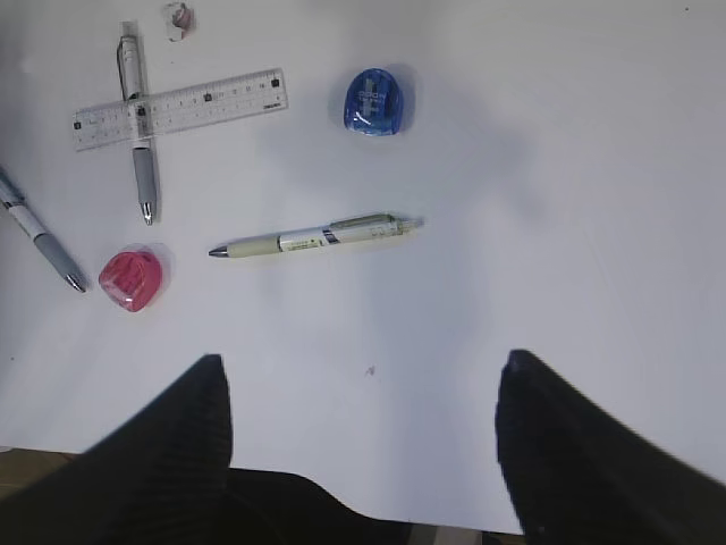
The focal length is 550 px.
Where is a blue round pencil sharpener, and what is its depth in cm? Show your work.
Location: (374, 99)
Endpoints: (369, 134), (379, 69)
Apparent span = sqrt((379 - 369)^2 + (134 - 69)^2) = 66 px
Actual span ≈ 4.1 cm
Distance from the camera = focal length * actual span / apparent span = 550 * 4.1 / 66 = 34.2 cm
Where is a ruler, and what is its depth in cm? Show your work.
Location: (255, 93)
Endpoints: (174, 90), (182, 129)
Apparent span = sqrt((182 - 174)^2 + (129 - 90)^2) = 40 px
Actual span ≈ 2.9 cm
Distance from the camera = focal length * actual span / apparent span = 550 * 2.9 / 40 = 39.9 cm
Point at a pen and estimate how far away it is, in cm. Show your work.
Location: (379, 226)
Endpoints: (211, 255), (415, 219)
Apparent span = sqrt((415 - 211)^2 + (255 - 219)^2) = 207 px
Actual span ≈ 14.5 cm
Distance from the camera = focal length * actual span / apparent span = 550 * 14.5 / 207 = 38.5 cm
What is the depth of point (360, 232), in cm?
36.4
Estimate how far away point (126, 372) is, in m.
0.42
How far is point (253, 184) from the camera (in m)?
0.39
